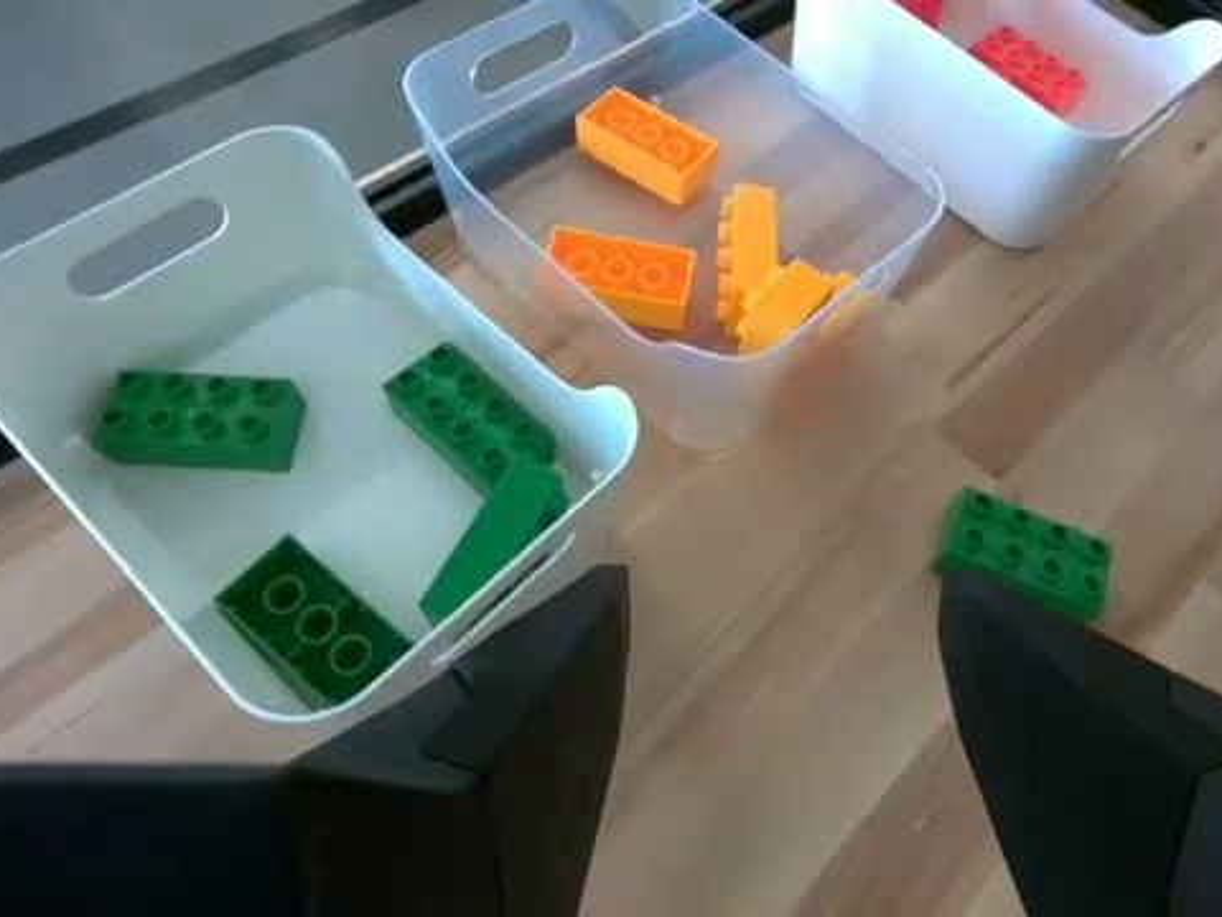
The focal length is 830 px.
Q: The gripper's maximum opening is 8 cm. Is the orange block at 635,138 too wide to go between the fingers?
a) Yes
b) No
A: b
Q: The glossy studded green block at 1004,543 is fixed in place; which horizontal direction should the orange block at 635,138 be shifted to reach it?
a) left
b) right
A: b
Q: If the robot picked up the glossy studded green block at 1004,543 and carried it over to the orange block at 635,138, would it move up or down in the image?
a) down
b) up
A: b
